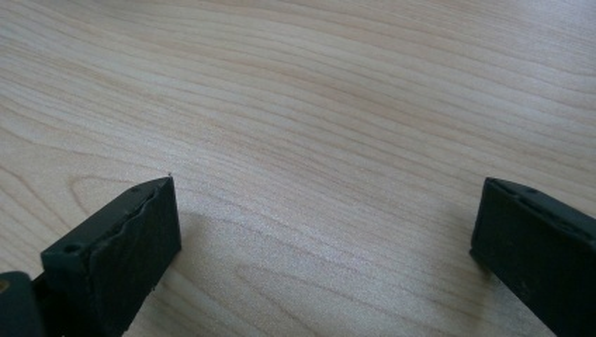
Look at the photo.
Operator: For the spot at pixel [56, 207] and the spot at pixel [159, 268], which is farther from the camera?
Robot: spot at pixel [56, 207]
Operator: Give me the range from the camera to the spot at pixel [361, 68]. Use cm. Number only.
Robot: 12.9
Operator: depth of the spot at pixel [388, 94]
Use cm. Number only.
Robot: 12.2
